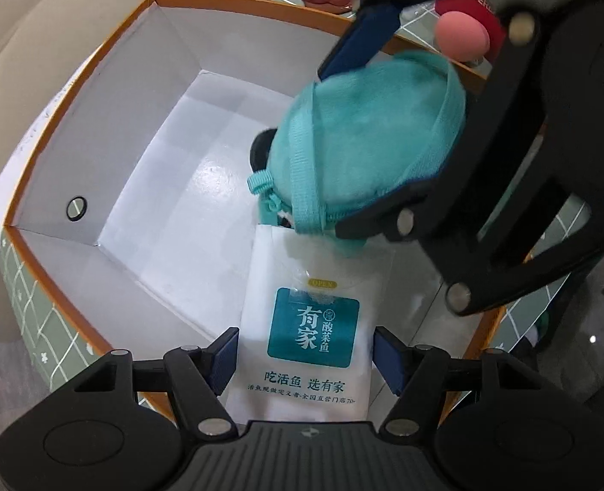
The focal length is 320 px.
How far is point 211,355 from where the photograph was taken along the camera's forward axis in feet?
0.347

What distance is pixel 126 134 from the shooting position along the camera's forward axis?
242 millimetres

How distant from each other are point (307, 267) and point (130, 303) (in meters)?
0.144

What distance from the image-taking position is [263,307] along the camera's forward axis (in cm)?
14.0

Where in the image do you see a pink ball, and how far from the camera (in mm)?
(458, 37), 210 mm

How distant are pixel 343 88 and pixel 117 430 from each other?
0.140 meters

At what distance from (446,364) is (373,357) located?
0.055m

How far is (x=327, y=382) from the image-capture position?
0.132 metres

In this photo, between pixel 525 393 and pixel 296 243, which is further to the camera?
pixel 296 243

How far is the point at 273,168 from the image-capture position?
133 millimetres

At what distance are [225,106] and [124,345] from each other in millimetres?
218

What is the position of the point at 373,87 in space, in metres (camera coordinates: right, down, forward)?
(0.030, -0.068, 0.122)

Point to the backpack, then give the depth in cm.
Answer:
(368, 144), 11.4 cm

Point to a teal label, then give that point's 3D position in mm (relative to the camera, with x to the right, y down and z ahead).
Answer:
[313,328], at (5, 36, 137)

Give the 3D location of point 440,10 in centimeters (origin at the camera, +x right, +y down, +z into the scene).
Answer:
(14.5, -25.5, 24.9)

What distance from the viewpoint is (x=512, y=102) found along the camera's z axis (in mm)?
53

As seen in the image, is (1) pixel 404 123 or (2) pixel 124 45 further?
(2) pixel 124 45

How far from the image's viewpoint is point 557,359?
430 mm

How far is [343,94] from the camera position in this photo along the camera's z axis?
12.3 centimetres

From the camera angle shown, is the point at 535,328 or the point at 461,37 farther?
the point at 535,328
